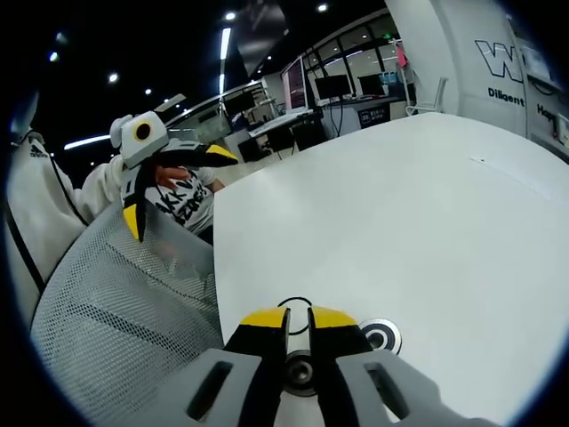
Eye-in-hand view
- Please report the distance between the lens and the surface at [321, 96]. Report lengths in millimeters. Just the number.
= 2227
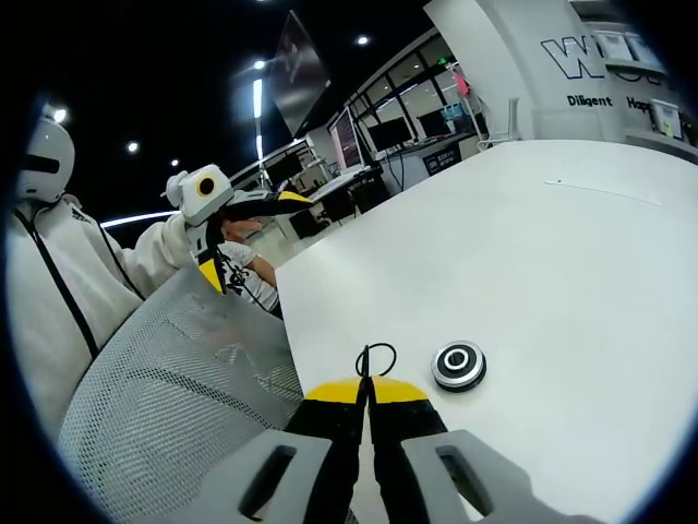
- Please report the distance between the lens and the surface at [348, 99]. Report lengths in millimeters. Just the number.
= 4220
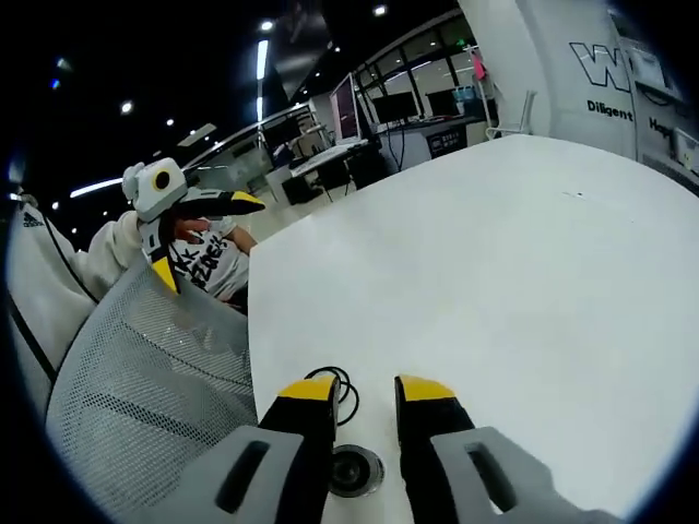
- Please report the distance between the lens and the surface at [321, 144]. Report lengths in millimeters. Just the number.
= 4130
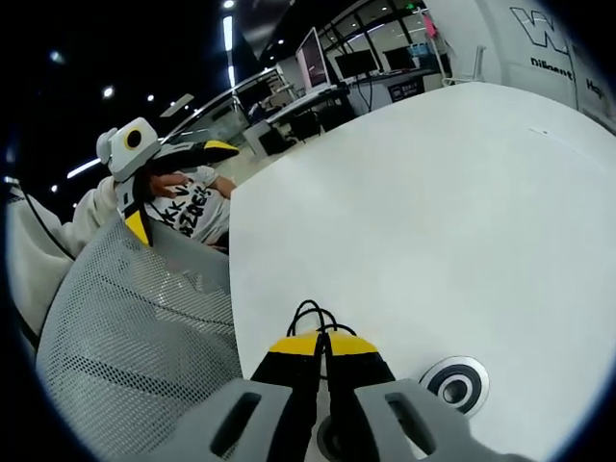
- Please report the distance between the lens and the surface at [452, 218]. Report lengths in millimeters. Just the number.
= 159
